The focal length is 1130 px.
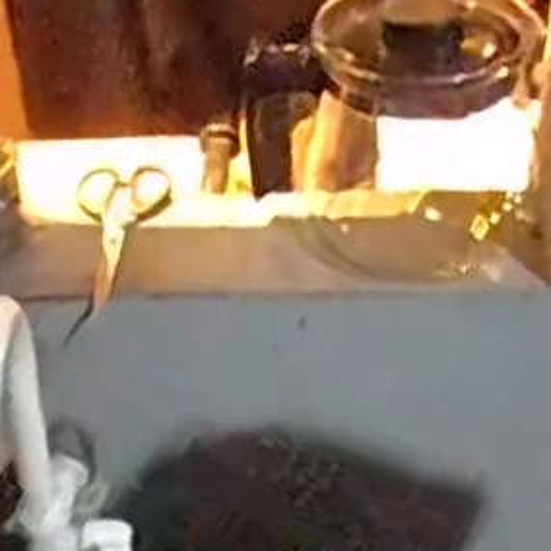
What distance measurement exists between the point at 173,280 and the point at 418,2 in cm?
23.0

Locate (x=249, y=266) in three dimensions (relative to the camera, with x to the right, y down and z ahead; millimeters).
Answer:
(-17, -6, 719)

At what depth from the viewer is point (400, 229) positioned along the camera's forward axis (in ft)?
2.398

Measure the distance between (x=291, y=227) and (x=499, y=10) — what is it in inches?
7.40

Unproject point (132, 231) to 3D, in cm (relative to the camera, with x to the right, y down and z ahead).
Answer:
(-9.4, -2.9, 74.4)

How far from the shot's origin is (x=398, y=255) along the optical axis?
28.35 inches

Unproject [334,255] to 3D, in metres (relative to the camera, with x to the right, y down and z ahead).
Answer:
(0.037, -0.013, 0.722)

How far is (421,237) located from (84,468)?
0.263 metres

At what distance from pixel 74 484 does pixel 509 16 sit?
15.55 inches

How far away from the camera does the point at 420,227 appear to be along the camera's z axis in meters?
0.731

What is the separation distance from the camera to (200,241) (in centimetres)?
74.6

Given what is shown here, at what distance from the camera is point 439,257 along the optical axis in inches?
28.12

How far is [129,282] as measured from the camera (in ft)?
2.334

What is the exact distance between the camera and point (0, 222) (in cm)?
72.5

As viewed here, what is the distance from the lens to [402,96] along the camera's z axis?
0.621 meters

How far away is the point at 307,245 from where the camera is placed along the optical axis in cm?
72.8
